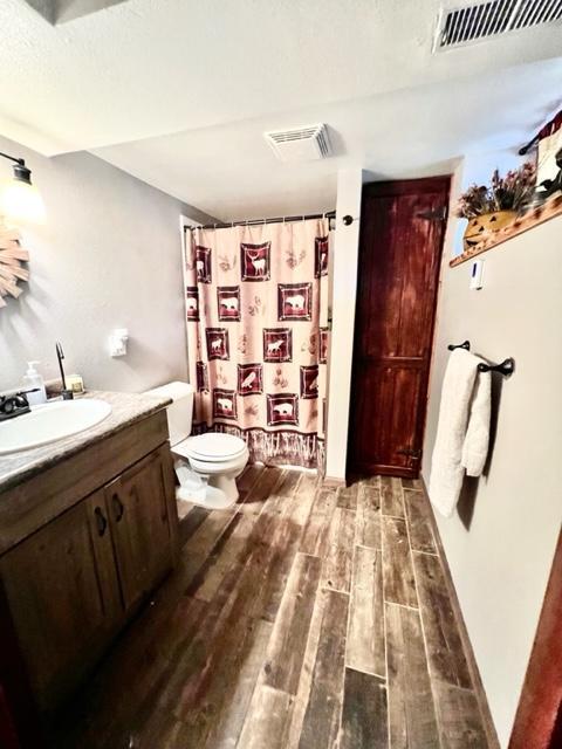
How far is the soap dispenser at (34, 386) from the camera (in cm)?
126.1
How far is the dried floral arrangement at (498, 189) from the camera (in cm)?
116.8
